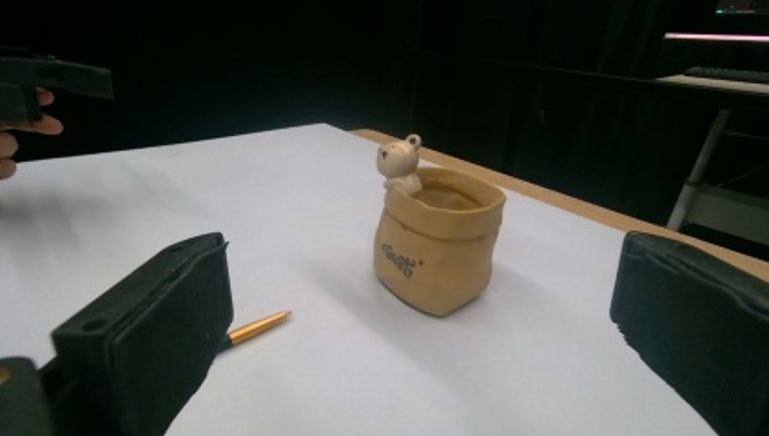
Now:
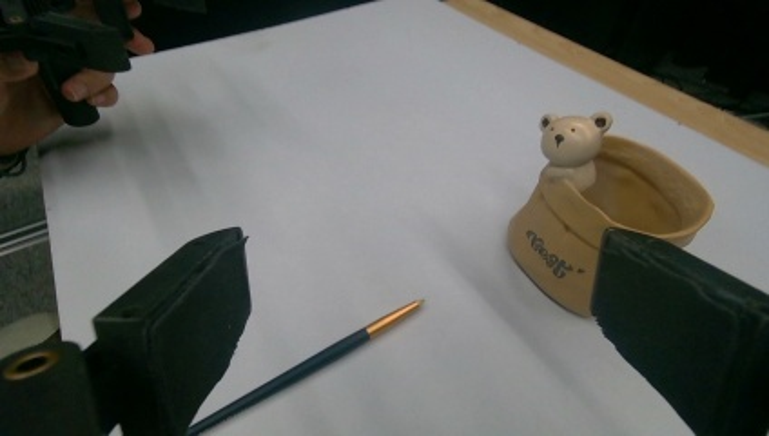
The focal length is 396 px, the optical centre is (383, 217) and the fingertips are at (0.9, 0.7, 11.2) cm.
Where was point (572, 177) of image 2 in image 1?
[400, 184]
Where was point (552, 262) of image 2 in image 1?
[401, 264]
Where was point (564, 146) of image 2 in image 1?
[389, 158]
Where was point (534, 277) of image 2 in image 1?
[394, 288]
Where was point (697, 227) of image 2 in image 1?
[497, 205]
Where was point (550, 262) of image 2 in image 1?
[400, 264]
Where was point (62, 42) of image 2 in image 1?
out of view
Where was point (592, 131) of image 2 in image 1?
[408, 148]
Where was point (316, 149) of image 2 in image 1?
[209, 217]
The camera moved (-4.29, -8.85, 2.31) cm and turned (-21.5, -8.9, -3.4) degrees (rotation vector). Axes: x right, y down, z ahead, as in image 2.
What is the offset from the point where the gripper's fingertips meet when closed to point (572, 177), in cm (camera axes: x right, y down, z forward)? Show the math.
In image 1: (400, 184)
Lens distortion: small
Corrected for the turn = (400, 184) rotated by (21.5, 8.9, 3.4) degrees = (476, 22)
Disparity in y = 22 − 177 = -155 px
Pixels from centre = 22 − 217 = -195 px
Depth = (focal length × move down − pixels from centre × move ahead) / disparity = (396 × (-8.85) − (-195) × 2.31) / (-155) = (-3504.6 − (-450.45)) / (-155) = -3054.15 / (-155) = 19.7 cm
Right of the camera = (x − centre x) × depth / focal length = (572 − 383) × 19.7 / 396 = 9.4 cm
Down from the camera = (y − centre y) × depth / focal length = (177 − 217) × 19.7 / 396 = -2.0 cm
From the fingertips = (right, down, depth) − fingertips = (9.4, -2.0, 19.7) − (0.9, 0.7, 11.2) = (8.5, -2.7, 8.5) cm
Between the fingers? no
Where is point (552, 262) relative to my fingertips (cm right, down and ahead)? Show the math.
In image 1: (401, 264)
Lens distortion: small
Corrected for the turn = (401, 264) rotated by (21.5, 8.9, 3.4) degrees = (467, 115)
Disparity in y = 115 − 262 = -147 px
Pixels from centre = 115 − 217 = -102 px
Depth = (focal length × move down − pixels from centre × move ahead) / disparity = (396 × (-8.85) − (-102) × 2.31) / (-147) = (-3504.6 − (-235.62)) / (-147) = -3268.98 / (-147) = 22.2 cm
Right of the camera = (x − centre x) × depth / focal length = (552 − 383) × 22.2 / 396 = 9.5 cm
Down from the camera = (y − centre y) × depth / focal length = (262 − 217) × 22.2 / 396 = 2.5 cm
From the fingertips = (right, down, depth) − fingertips = (9.5, 2.5, 22.2) − (0.9, 0.7, 11.2) = (8.6, 1.8, 11.0) cm
Between the fingers? no
